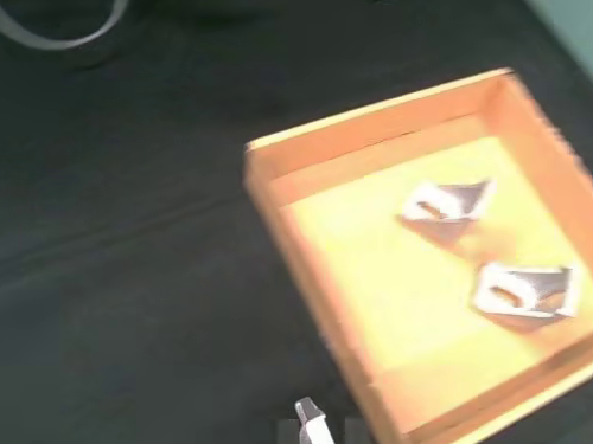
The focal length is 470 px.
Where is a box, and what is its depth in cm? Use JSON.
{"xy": [439, 377], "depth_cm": 27.7}
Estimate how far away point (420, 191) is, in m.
0.32
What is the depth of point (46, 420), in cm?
23.8
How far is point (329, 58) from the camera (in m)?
0.36
